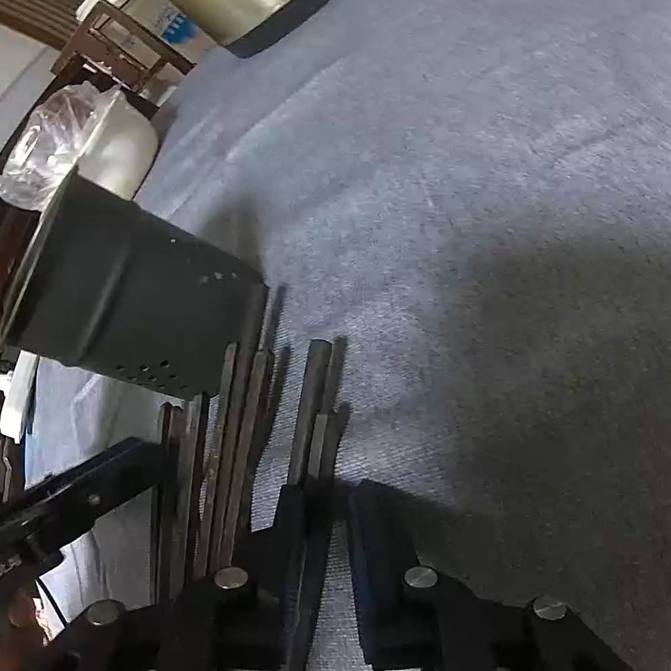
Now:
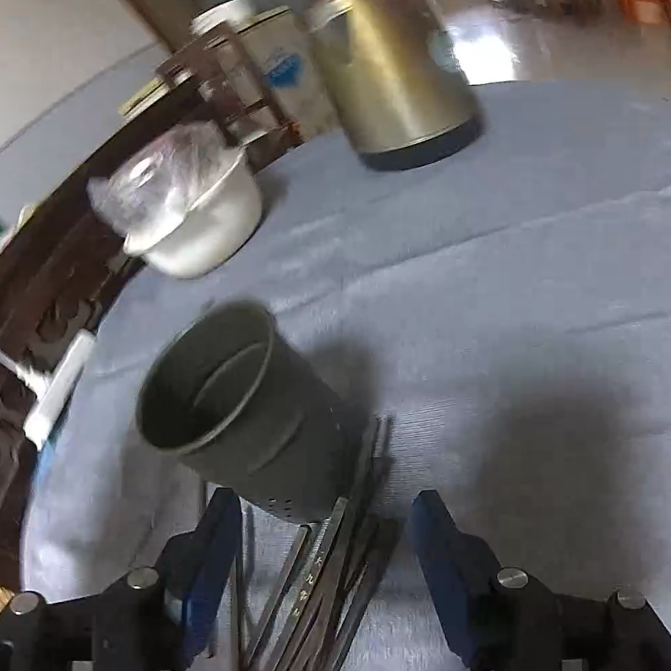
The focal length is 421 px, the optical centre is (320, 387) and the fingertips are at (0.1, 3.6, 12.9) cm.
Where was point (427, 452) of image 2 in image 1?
[324, 260]
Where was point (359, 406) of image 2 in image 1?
[249, 255]
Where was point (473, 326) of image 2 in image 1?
[348, 127]
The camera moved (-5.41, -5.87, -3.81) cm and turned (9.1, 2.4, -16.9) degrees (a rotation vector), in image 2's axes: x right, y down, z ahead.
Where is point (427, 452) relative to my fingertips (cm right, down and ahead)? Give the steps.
In image 1: (324, 260)
Lens distortion: small
Corrected for the turn = (324, 260) rotated by (-9.1, -2.4, 16.9) degrees = (333, 333)
Parallax in y = 333 − 452 = -119 px
Pixels from centre = 333 − 387 = -54 px
Depth = (focal length × move down − pixels from centre × move ahead) ÷ parallax = (421 × (-5.87) − (-54) × (-3.81)) ÷ (-119) = (-2471.27 − 205.74) ÷ (-119) = -2677.01 ÷ (-119) = 22.5 cm
Right of the camera ≈ 6.0 cm
Down from the camera ≈ 3.6 cm
From the fingertips = (right, down, depth) − fingertips = (6.0, 3.6, 22.5) − (0.1, 3.6, 12.9) = (5.9, 0.0, 9.6) cm
Between the fingers? no
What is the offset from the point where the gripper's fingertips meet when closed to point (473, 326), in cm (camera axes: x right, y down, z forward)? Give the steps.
In image 1: (348, 127)
Lens distortion: too large to triangulate
Estimated depth ≈ 24.9 cm
Right of the camera ≈ 9.6 cm
Down from the camera ≈ -3.8 cm
From the fingertips = (right, down, depth) − fingertips = (9.6, -3.8, 24.9) − (0.1, 3.6, 12.9) = (9.5, -7.4, 12.0) cm
Between the fingers? no
